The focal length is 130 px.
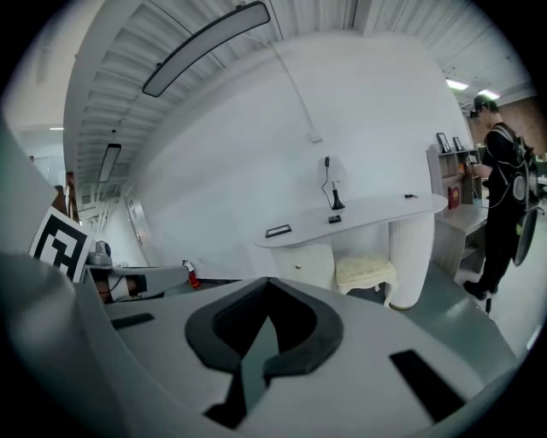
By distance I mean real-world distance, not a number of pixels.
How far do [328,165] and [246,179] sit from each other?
0.738 m

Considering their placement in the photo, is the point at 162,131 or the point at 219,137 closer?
the point at 219,137

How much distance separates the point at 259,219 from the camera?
124.2 centimetres

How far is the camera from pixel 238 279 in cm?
152.3

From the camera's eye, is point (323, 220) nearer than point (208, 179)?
Yes

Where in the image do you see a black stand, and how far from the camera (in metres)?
(337, 198), 0.874 metres

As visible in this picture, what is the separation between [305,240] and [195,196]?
1400mm

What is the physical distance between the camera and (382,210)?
567 millimetres

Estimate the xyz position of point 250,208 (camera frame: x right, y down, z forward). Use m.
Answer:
(-0.207, -0.071, 1.241)

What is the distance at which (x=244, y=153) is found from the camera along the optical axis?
1135 mm

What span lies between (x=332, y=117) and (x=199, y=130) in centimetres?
137.5

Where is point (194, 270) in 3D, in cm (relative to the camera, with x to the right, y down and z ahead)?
(-120.4, 85.5, 174.2)

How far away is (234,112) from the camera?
1.062 metres

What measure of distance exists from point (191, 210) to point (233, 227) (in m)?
0.648

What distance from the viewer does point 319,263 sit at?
0.673 metres

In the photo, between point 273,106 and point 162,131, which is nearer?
point 273,106

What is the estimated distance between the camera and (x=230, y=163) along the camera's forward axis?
1.194m

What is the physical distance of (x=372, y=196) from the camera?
908 millimetres
